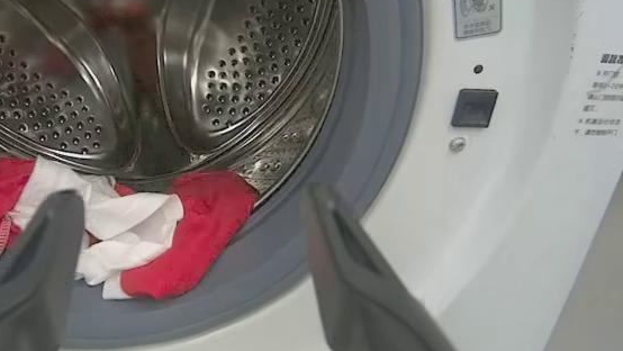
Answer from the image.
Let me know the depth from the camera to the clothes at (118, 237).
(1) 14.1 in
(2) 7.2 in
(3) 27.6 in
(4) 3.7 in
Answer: 1
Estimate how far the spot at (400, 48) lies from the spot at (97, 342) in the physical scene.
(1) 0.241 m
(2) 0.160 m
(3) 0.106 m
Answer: 1
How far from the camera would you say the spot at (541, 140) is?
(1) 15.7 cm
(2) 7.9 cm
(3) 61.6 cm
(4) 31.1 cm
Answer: 4
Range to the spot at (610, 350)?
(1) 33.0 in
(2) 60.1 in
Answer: 1
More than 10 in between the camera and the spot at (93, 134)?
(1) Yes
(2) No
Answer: 1
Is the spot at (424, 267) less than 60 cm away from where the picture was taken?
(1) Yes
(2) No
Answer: 1
